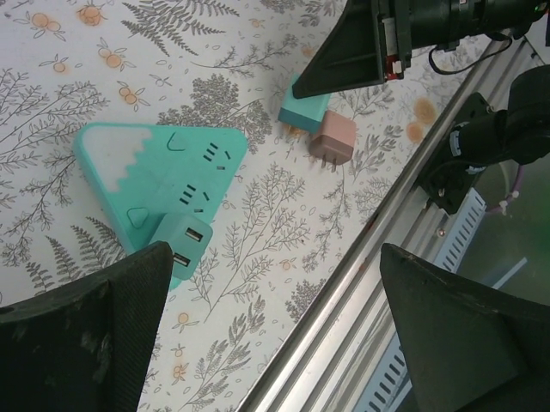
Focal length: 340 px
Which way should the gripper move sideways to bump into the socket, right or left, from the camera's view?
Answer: left
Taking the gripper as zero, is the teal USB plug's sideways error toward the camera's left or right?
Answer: left
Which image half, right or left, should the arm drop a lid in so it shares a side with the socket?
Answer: left
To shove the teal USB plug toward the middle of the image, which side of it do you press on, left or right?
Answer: left
